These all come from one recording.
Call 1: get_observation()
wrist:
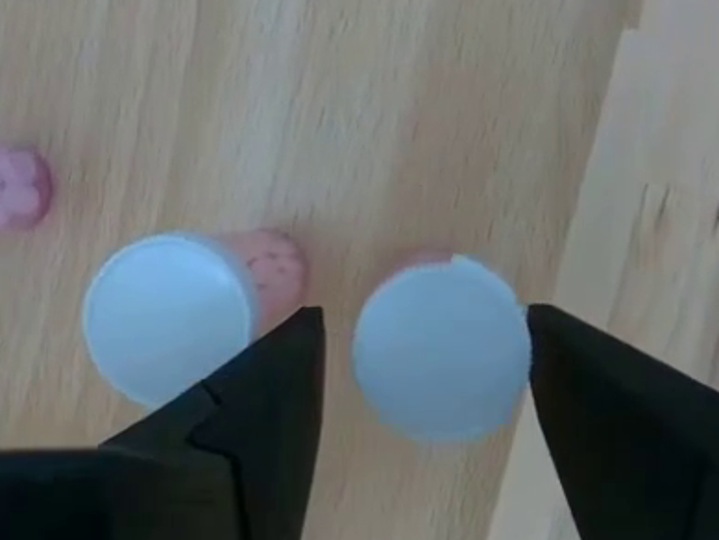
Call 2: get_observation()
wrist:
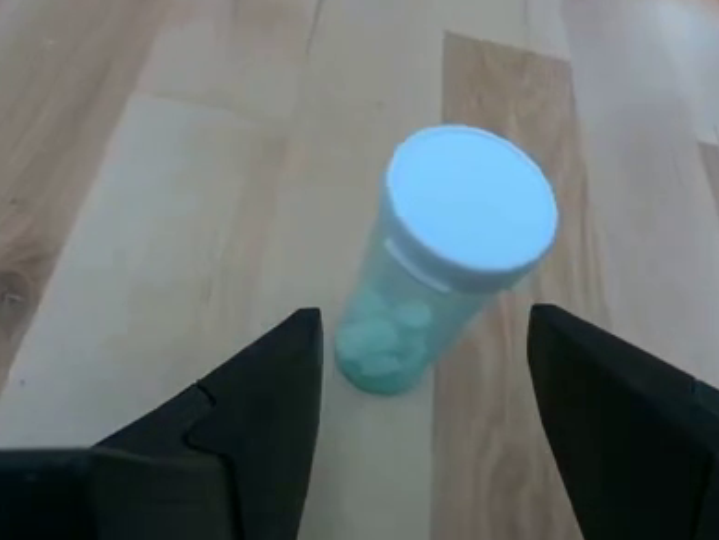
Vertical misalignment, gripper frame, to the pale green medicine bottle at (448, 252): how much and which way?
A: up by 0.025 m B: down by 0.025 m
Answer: A
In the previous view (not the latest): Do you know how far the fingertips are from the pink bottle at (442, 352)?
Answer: 0.023 m.
